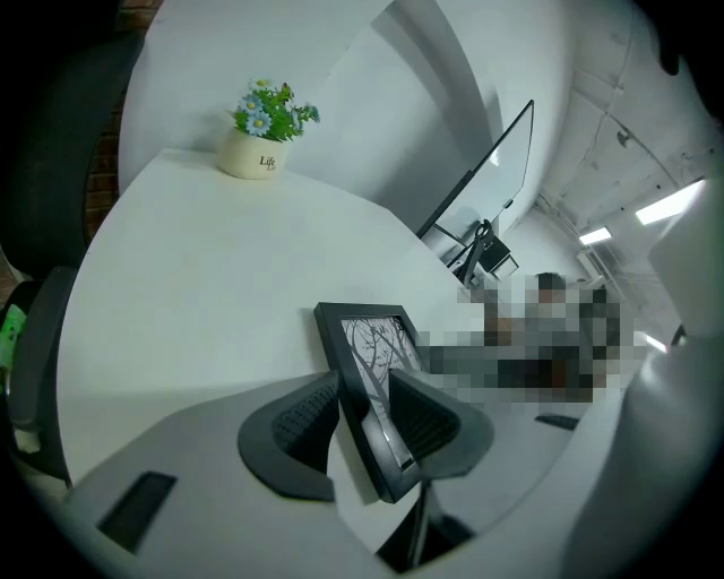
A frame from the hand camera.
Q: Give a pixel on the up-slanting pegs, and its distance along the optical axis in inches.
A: I'd need a view that shows the up-slanting pegs, and this one doesn't.
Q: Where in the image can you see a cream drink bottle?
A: I'd need a view that shows the cream drink bottle, and this one doesn't.
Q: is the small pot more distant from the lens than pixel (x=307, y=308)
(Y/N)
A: Y
